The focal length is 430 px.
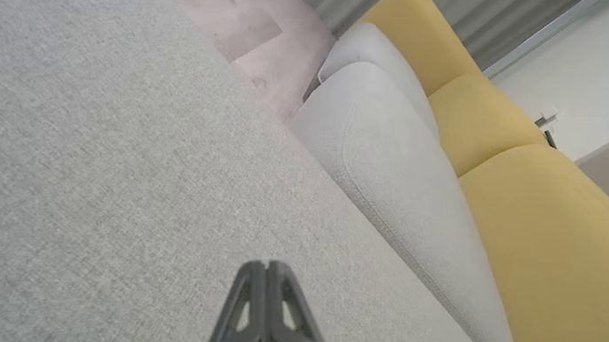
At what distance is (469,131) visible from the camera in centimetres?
196.7

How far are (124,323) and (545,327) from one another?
0.97 meters

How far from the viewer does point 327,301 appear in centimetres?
25.8

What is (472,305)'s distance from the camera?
0.71 m

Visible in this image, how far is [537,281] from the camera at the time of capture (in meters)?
1.01

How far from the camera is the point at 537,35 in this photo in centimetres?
346.1

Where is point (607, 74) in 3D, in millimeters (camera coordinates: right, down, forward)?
(1459, -458, 2281)

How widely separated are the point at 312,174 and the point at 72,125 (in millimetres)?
227

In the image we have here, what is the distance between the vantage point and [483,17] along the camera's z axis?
138.07 inches

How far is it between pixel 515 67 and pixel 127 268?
3.49 metres

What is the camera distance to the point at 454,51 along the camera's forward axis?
2.75 meters

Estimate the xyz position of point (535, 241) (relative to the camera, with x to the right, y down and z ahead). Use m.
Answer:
(0.587, 0.184, 1.138)

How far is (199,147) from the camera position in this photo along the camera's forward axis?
0.25 m

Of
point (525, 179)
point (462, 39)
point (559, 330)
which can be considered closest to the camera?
point (559, 330)

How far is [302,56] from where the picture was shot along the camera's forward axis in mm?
2348

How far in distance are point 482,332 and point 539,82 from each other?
243.6 centimetres

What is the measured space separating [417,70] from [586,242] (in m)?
1.92

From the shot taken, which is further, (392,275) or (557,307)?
(557,307)

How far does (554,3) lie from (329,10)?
1608mm

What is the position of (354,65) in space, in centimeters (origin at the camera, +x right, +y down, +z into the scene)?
(15.8, -34.0, 150.7)

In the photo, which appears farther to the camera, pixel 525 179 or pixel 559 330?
pixel 525 179

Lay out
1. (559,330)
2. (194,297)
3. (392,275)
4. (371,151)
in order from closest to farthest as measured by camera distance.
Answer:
1. (194,297)
2. (392,275)
3. (371,151)
4. (559,330)

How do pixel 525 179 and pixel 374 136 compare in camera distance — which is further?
pixel 525 179
